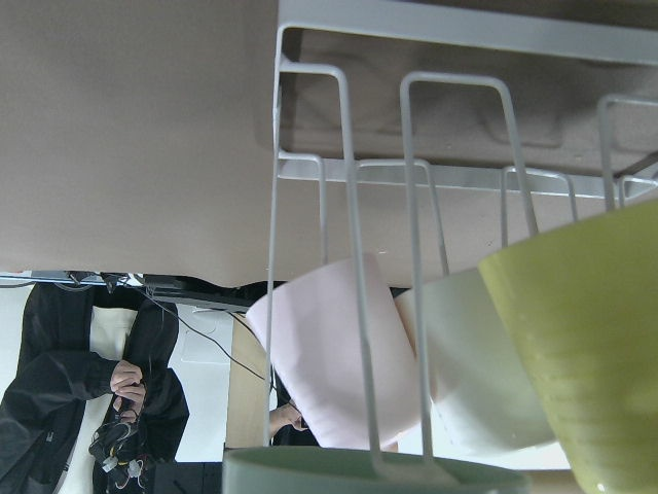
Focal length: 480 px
how much deeper in the frame is the point at [171, 271] than the point at [316, 432] Answer: 0.378 m
how much deeper in the frame is the point at [457, 275] than the point at [541, 59] Answer: 0.031 m
how much deeper in the frame is the point at [175, 132] than the point at [598, 47] Answer: 0.091 m
